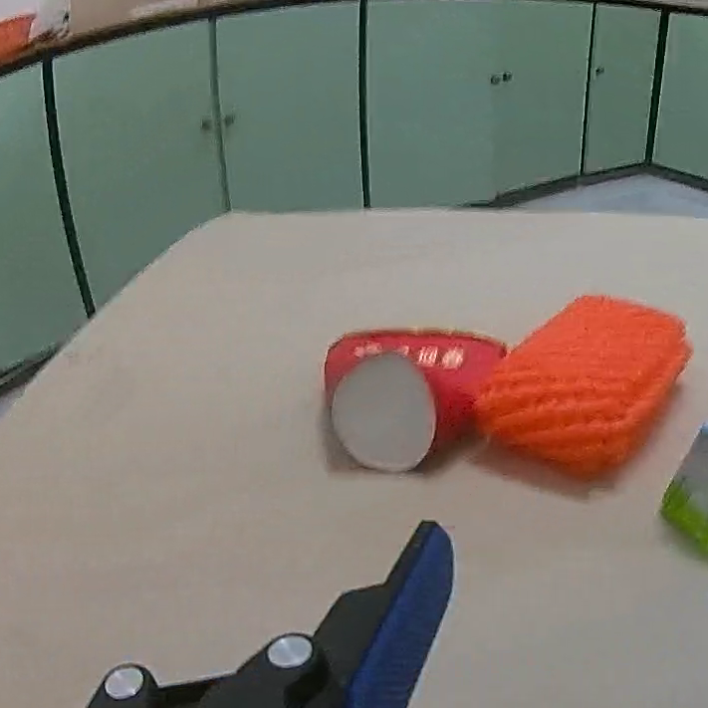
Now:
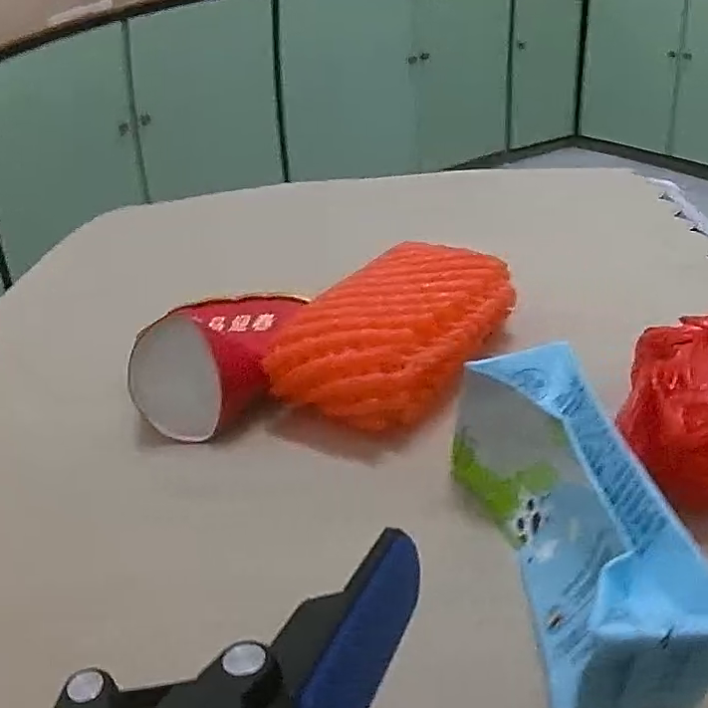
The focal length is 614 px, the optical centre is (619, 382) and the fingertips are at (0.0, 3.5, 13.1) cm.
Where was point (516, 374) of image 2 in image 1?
out of view
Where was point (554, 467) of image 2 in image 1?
out of view
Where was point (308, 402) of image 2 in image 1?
[521, 442]
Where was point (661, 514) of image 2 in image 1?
out of view
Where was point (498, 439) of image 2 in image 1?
out of view
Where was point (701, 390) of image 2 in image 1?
out of view
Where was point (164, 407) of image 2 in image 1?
[367, 438]
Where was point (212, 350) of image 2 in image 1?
[430, 389]
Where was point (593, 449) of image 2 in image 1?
out of view
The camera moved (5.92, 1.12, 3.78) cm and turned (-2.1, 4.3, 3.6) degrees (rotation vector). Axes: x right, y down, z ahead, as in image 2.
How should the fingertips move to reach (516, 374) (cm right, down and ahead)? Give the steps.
In image 1: out of view, so can't triangulate
Estimated depth ≈ 18.1 cm
Right of the camera = (x - centre x) × depth / focal length = (516 - 619) × 18.1 / 614 = -3.0 cm
Down from the camera = (y - centre y) × depth / focal length = (374 - 382) × 18.1 / 614 = -0.2 cm
Offset = (right, down, depth) - fingertips = (-3.0, -0.2, 18.1) - (0.0, 3.5, 13.1) = (-3.0, -3.7, 5.0) cm
Between the fingers? no
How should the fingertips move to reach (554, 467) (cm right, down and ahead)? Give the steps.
In image 1: out of view, so can't triangulate
Estimated depth ≈ 16.9 cm
Right of the camera = (x - centre x) × depth / focal length = (554 - 619) × 16.9 / 614 = -1.8 cm
Down from the camera = (y - centre y) × depth / focal length = (467 - 382) × 16.9 / 614 = 2.3 cm
Offset = (right, down, depth) - fingertips = (-1.8, 2.3, 16.9) - (0.0, 3.5, 13.1) = (-1.8, -1.2, 3.8) cm
Between the fingers? no
